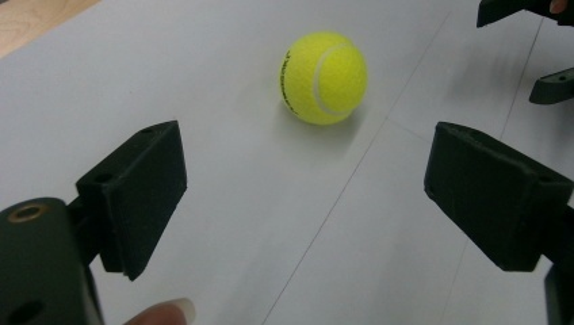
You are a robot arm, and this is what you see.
Camera-to-tennis ball range?
The camera is 7.5 inches from the tennis ball.
Do you know how wide the tennis ball is?
Around 2.4 inches across.
